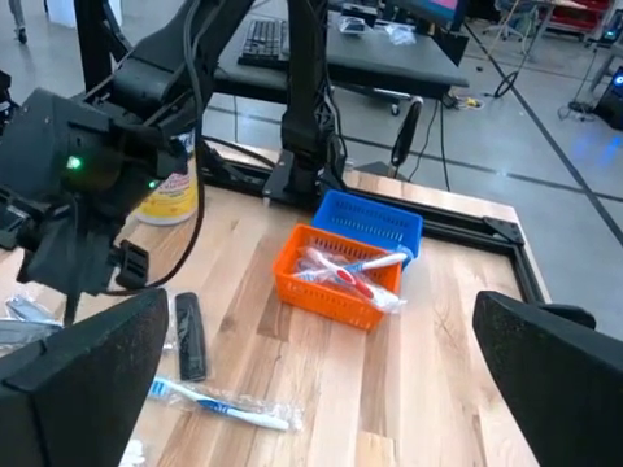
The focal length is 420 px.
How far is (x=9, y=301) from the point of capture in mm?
463

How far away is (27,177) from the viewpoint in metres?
0.275

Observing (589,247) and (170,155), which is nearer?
(170,155)

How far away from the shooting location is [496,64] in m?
4.965

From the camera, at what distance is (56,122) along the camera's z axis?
27.2 centimetres

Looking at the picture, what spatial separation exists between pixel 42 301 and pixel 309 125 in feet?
1.392

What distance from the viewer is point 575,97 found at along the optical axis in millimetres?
4708

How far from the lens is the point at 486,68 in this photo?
506.0 centimetres

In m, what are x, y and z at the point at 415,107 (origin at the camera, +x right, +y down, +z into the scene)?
(0.362, -0.443, 1.507)

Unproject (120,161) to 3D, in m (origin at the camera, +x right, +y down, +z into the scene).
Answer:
(-0.151, -0.057, 0.322)

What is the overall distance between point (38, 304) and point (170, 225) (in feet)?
0.700

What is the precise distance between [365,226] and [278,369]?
0.295 meters

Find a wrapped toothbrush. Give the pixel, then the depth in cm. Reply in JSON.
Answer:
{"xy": [225, 405], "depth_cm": 42.0}

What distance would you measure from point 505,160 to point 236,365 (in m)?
3.235

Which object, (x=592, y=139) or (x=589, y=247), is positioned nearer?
(x=589, y=247)

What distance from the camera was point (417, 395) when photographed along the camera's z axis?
47.7cm

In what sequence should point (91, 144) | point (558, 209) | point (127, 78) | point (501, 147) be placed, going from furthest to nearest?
point (501, 147)
point (558, 209)
point (127, 78)
point (91, 144)

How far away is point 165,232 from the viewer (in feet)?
2.024
